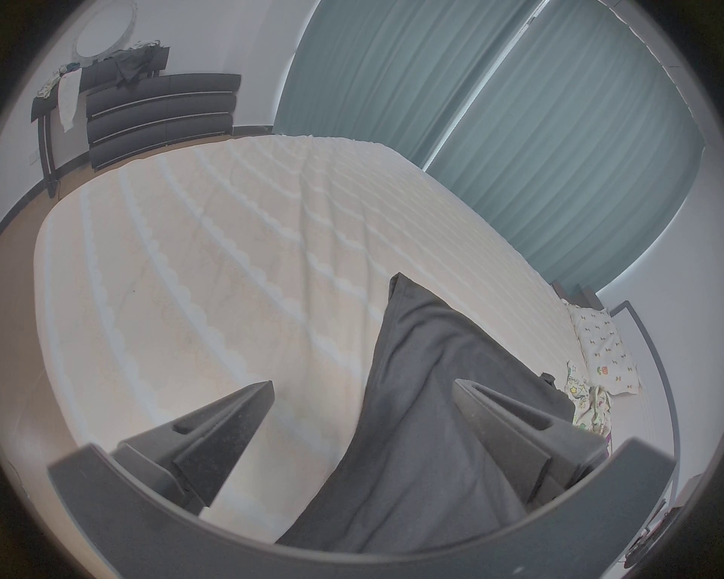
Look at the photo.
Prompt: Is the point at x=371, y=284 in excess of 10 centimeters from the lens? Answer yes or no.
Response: Yes

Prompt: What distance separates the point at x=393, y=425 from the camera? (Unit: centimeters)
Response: Close to 16.3 centimeters.

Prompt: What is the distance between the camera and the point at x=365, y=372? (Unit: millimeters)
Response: Approximately 191 millimeters.

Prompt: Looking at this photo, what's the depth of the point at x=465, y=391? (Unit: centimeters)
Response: It's 7.7 centimeters away.

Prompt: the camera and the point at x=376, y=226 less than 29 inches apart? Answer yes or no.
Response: Yes

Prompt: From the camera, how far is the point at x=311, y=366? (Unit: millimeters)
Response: Somewhere near 173 millimeters.

